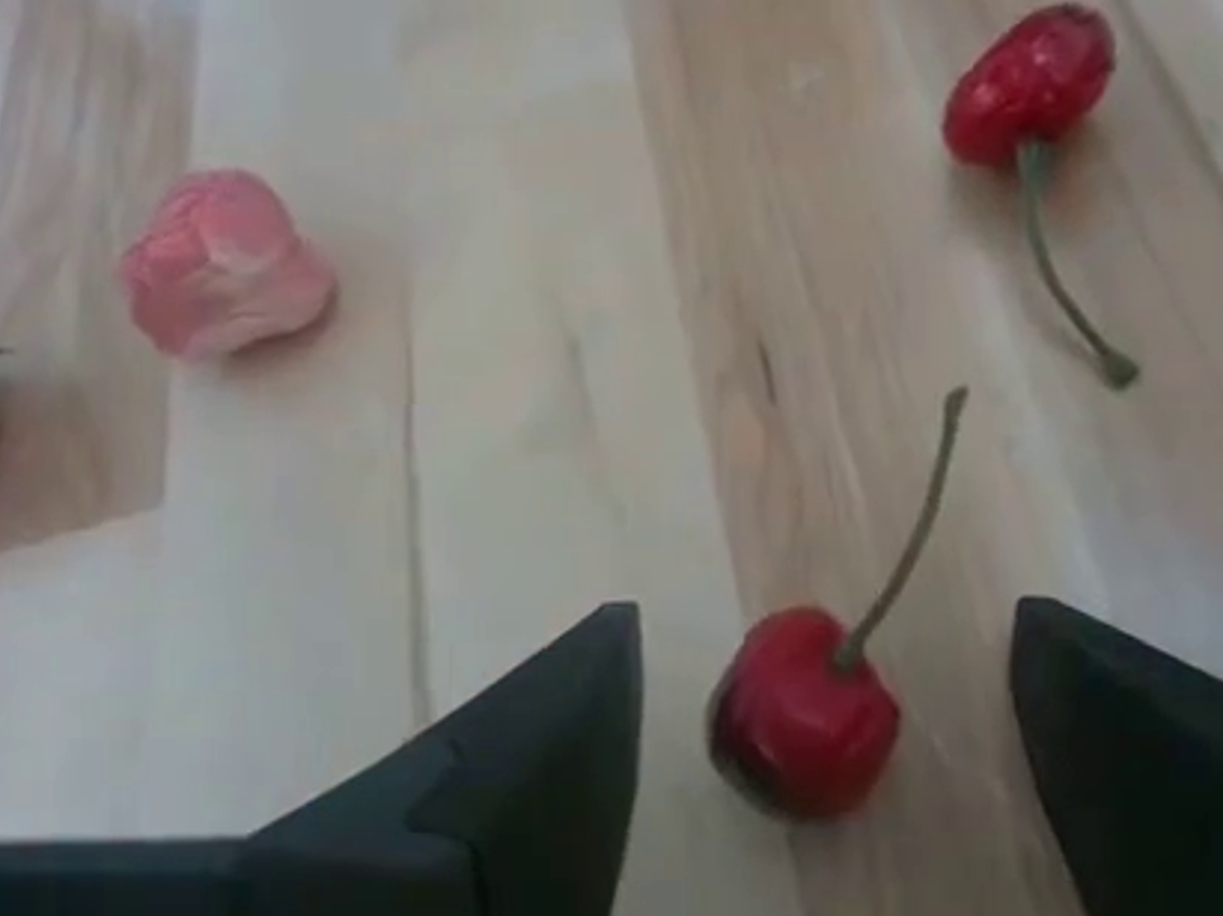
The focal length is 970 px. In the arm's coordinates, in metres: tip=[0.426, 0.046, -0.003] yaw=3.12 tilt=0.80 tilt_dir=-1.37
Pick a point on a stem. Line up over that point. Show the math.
Stem: at (849, 655)
Spot straight below the gripper: (831, 635)
Error right in the picture ≈ 0.002 m
Error up in the picture ≈ -0.002 m
Picture right, in the arm's axes = (cos(yaw), sin(yaw)) = (cos(3.12), sin(3.12)) = (-1.000, 0.022)
Picture up, in the arm's axes = (-sin(yaw), cos(yaw)) = (-0.022, -1.000)
Move = error right × picture right + error up × picture up = 0.002 × (-1.000, 0.022) + (-0.002) × (-0.022, -1.000) = (-0.002, 0.002) m
Target = tip + move = (0.426, 0.046) + (-0.002, 0.002) = (0.424, 0.048) m
Length of the move = √((-0.002)² + 0.002²) = 0.003 m
Lined up before moving (within 0.02 m)? 0.003 < 0.02, so yes
